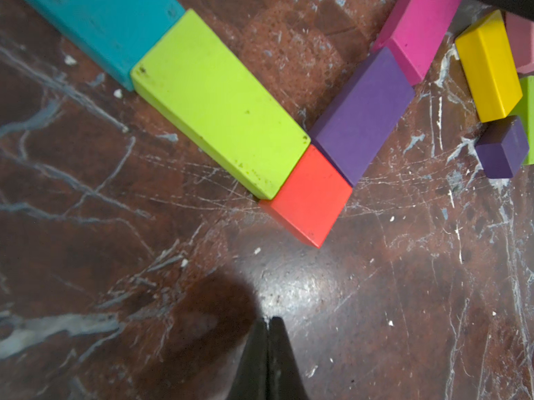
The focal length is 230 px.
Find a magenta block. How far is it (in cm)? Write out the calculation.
Pixel: (418, 28)
Endpoints: (389, 16), (441, 42)
Apparent size = sqrt((441 - 389)**2 + (42 - 16)**2) = 58 px
Actual size ~ 3.2 cm
Depth = focal length * actual size / apparent size = 230 * 3.2 / 58 = 12.7 cm
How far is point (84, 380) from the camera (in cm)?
7.9
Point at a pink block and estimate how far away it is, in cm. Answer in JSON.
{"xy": [528, 44], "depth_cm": 16.8}
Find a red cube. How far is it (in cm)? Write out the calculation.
Pixel: (312, 197)
Endpoints: (287, 228), (336, 171)
Apparent size = sqrt((336 - 287)**2 + (228 - 171)**2) = 75 px
Actual size ~ 3.2 cm
Depth = focal length * actual size / apparent size = 230 * 3.2 / 75 = 9.8 cm
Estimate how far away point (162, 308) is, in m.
0.088
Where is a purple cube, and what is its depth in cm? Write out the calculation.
Pixel: (502, 150)
Endpoints: (494, 121), (513, 176)
Apparent size = sqrt((513 - 494)**2 + (176 - 121)**2) = 58 px
Actual size ~ 3.9 cm
Depth = focal length * actual size / apparent size = 230 * 3.9 / 58 = 15.5 cm
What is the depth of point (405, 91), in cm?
11.5
